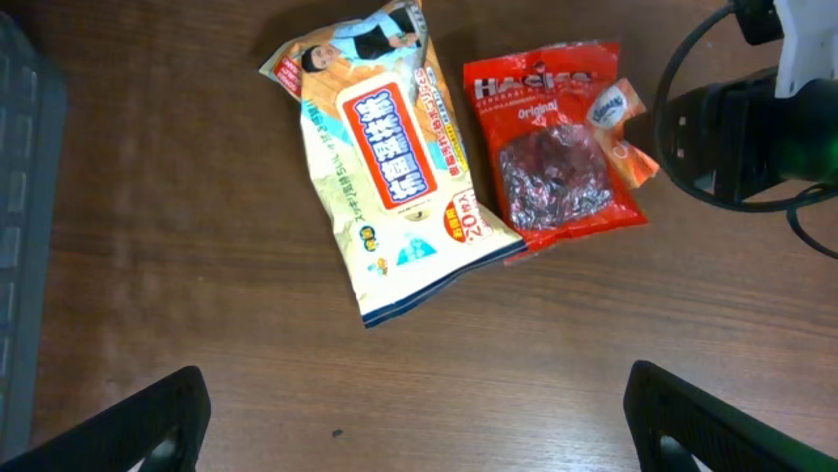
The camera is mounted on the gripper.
Pointing the fingers straight at the red candy bag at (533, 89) calls for a shift of 3.4 inches to the right and 1.2 inches up.
The forward offset of the red candy bag from the gripper's fingertips along the gripper's axis is 10.5 inches.
The along-axis distance from the fingertips to the yellow wet-wipe pack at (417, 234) works out to 8.6 inches.
